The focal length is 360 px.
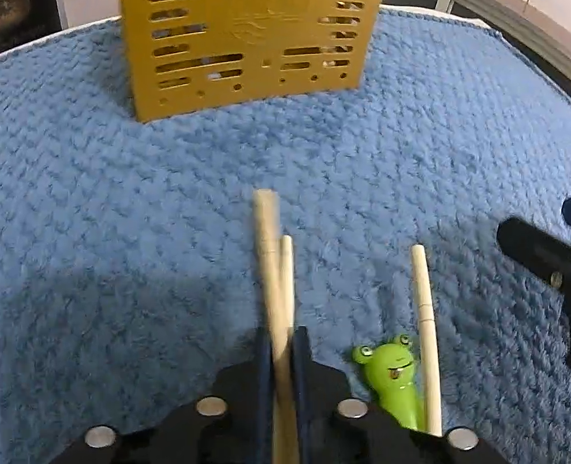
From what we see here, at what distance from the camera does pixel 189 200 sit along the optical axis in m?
0.158

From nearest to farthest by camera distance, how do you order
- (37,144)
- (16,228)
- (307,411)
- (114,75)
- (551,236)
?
(307,411)
(551,236)
(16,228)
(37,144)
(114,75)

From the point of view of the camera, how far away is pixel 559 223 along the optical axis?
0.190 m

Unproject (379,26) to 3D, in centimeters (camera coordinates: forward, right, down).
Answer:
(32.0, 9.8, -21.5)

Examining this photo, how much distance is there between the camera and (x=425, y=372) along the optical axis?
11.5cm

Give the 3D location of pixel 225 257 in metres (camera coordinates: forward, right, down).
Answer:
(0.144, -0.024, 0.010)

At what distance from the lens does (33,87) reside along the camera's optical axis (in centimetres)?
20.3

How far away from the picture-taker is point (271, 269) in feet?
0.451

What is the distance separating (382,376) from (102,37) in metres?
0.325

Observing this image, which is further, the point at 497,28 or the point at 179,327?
the point at 497,28

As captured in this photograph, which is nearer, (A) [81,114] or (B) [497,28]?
(A) [81,114]

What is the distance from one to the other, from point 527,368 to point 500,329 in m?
0.024

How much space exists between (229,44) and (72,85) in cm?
12.4

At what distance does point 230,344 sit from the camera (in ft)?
0.403

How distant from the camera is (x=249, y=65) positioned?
0.188m

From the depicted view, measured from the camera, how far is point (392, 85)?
0.244 m

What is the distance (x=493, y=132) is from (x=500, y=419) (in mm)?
211
